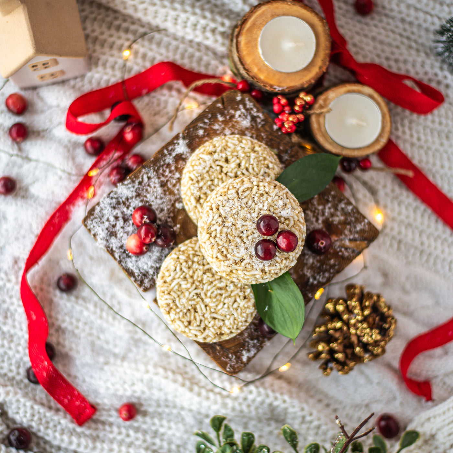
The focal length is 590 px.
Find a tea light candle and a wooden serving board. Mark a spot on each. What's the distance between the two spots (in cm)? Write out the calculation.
Tea light candle: pixel (350, 120), depth ≈ 44.5 cm
Wooden serving board: pixel (173, 213), depth ≈ 41.4 cm
Gap across the image ≈ 14.8 cm
Depth gap = 44.5 - 41.4 = 3.1 cm
Distance = √(gap across the image² + depth gap²) = √(14.8² + 3.1²) = 15.1 cm
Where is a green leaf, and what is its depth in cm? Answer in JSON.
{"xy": [280, 304], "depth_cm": 39.0}
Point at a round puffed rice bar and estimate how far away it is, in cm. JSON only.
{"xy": [241, 230], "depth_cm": 36.6}
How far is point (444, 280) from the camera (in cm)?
47.5
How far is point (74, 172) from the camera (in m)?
0.473
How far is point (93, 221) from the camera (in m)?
0.418
